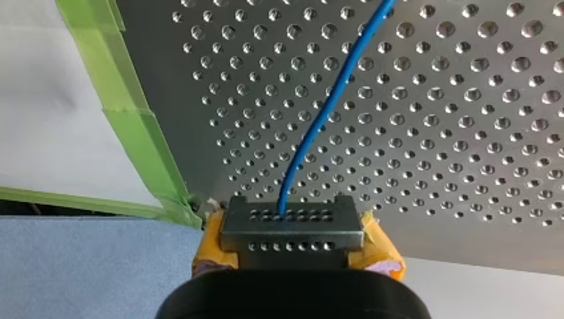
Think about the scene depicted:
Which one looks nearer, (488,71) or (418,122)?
(488,71)

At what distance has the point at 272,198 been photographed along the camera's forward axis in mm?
347

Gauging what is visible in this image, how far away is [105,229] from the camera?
0.451 metres

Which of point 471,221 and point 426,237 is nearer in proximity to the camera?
point 471,221

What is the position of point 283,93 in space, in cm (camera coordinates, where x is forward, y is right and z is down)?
(26.2, 0.0, -5.1)

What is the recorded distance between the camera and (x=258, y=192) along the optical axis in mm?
345

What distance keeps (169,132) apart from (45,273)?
318 mm

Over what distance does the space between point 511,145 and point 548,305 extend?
0.221 meters

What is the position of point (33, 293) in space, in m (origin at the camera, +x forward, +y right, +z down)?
(0.525, -0.326, 0.160)

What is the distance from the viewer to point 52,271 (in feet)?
1.632

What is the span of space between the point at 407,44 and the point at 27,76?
28.1 cm

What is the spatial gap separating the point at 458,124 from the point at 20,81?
12.82 inches

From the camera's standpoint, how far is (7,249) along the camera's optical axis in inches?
18.92

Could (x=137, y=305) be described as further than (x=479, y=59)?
Yes

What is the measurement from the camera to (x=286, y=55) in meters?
0.241

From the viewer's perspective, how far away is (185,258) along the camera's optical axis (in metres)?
0.463

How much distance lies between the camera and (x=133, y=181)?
383 mm
